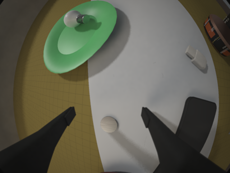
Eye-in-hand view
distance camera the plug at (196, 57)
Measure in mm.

76 mm

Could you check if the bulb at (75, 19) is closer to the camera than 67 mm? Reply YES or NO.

NO

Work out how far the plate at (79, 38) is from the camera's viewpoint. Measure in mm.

128 mm

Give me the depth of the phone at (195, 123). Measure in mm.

73 mm

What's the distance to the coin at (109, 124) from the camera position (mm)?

107 mm

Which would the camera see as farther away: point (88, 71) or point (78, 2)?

point (78, 2)

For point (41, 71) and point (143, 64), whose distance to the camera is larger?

point (41, 71)

